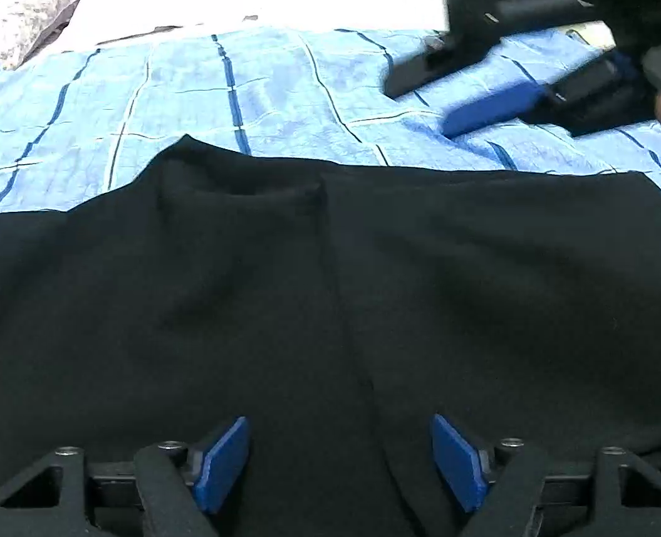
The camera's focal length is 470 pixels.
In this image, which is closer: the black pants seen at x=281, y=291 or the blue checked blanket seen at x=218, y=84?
The black pants, it seems.

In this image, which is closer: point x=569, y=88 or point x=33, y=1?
Point x=569, y=88, it seems.

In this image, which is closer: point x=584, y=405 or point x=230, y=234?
Point x=584, y=405, it seems.

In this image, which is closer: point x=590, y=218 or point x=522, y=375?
Point x=522, y=375, it seems.

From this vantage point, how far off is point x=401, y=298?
It's about 0.208 m away.

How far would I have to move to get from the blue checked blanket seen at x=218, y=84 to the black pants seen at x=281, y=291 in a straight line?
About 0.348 m.

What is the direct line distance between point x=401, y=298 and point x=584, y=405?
I get 0.093 m.

